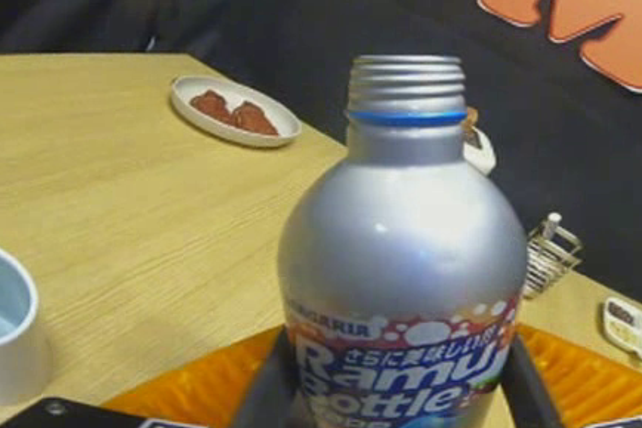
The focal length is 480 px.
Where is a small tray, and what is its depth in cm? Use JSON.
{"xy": [639, 332], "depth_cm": 63.3}
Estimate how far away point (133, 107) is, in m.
0.568
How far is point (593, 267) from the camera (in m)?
0.796
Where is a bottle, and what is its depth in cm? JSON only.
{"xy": [400, 264], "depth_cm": 10.0}
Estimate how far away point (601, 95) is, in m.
0.759
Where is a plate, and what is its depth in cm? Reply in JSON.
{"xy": [234, 110], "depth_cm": 71.9}
